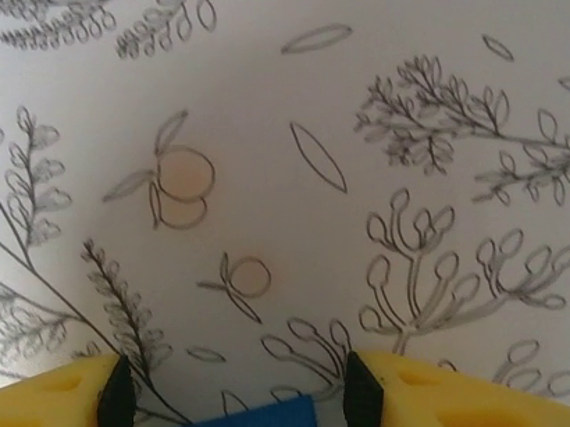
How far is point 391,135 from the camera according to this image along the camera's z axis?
0.289 feet

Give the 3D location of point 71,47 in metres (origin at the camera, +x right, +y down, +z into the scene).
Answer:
(-0.033, -0.026, 0.081)

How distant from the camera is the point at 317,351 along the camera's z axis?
0.096m

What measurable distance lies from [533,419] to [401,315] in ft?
0.091

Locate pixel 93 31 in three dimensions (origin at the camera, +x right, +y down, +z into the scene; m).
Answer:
(-0.030, -0.028, 0.081)

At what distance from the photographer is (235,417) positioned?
3.78 inches

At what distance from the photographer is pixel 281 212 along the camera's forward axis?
9.0cm

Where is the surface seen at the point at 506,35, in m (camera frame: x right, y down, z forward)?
(0.035, -0.028, 0.086)

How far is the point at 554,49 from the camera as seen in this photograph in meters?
0.087

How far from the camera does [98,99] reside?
8.3 centimetres

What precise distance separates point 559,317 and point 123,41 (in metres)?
0.086

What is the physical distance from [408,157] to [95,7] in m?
0.055

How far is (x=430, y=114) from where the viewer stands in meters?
0.088

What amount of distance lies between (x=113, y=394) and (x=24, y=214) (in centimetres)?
3.2

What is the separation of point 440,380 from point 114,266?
53mm

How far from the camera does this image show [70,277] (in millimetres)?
90

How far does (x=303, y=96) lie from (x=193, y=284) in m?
0.036

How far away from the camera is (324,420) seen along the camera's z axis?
9.9 centimetres
